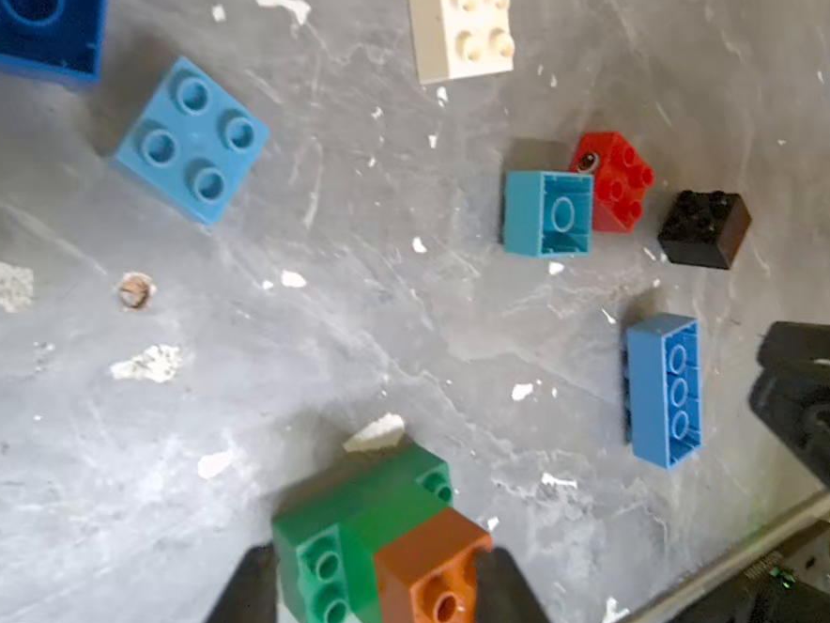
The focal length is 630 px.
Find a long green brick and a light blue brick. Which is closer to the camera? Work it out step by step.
Long green brick: pixel (329, 532), depth ≈ 20.2 cm
Light blue brick: pixel (191, 144), depth ≈ 17.0 cm
Compare the depths: 17.0 < 20.2
Closer: light blue brick
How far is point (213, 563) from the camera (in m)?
0.200
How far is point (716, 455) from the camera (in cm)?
37.7
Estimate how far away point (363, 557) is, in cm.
19.3
